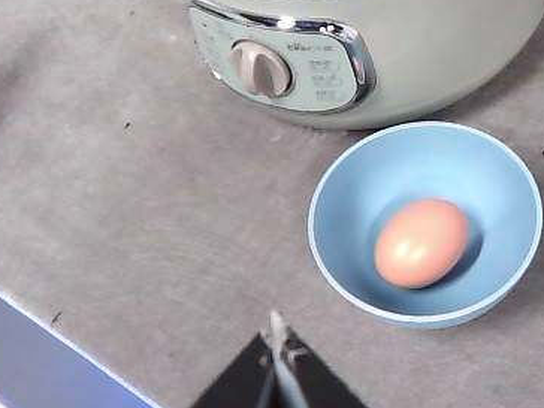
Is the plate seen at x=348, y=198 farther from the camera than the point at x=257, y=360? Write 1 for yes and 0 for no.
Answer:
1
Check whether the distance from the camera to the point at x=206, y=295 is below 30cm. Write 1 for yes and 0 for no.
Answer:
0
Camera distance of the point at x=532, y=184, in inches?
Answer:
13.6in.
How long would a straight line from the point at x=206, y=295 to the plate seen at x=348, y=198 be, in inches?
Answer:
4.4in.
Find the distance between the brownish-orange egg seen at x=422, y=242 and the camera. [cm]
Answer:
36.2cm.
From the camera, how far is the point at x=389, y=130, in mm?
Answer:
382mm.
